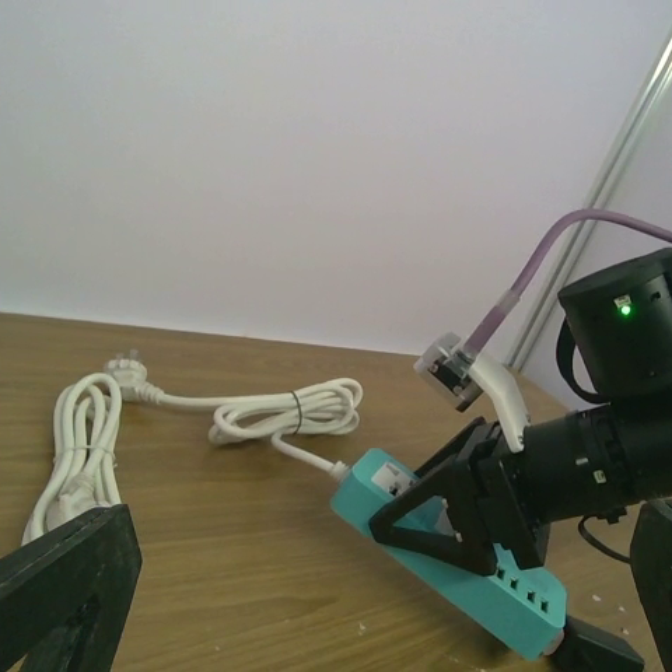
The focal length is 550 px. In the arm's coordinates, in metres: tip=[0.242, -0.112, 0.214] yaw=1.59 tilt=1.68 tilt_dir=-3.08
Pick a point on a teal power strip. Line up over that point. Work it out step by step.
Teal power strip: at (517, 602)
Spot straight below the gripper: below the picture
Error right in the picture ≈ 0.143 m
Error up in the picture ≈ 0.176 m
Picture right, in the arm's axes = (cos(yaw), sin(yaw)) = (cos(1.59), sin(1.59)) = (-0.019, 1.000)
Picture up, in the arm's axes = (-sin(yaw), cos(yaw)) = (-1.000, -0.019)
Move = error right · picture right + error up · picture up = 0.143 · (-0.019, 1.000) + 0.176 · (-1.000, -0.019) = (-0.179, 0.140) m
New position = tip + move = (0.242, -0.112) + (-0.179, 0.140) = (0.063, 0.028) m
Length of the move = √((-0.179)² + 0.140²) = 0.227 m
Lined up before moving (within 0.02 m)? 0.227 ≥ 0.02, so no
